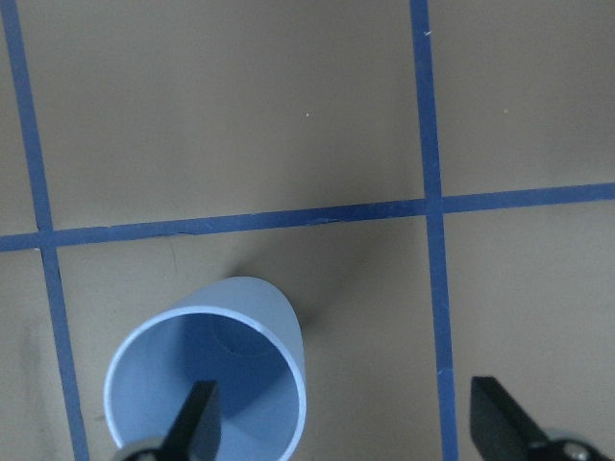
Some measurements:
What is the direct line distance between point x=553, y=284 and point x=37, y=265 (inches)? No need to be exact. My estimate is 12 in.
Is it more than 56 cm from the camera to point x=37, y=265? Nope
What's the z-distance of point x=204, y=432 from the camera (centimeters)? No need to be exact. Point x=204, y=432 sits about 13 cm away.
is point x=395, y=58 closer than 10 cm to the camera Nope
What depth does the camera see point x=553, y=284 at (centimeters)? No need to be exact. That's 27 cm.
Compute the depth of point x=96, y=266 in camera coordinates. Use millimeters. Around 275 mm.
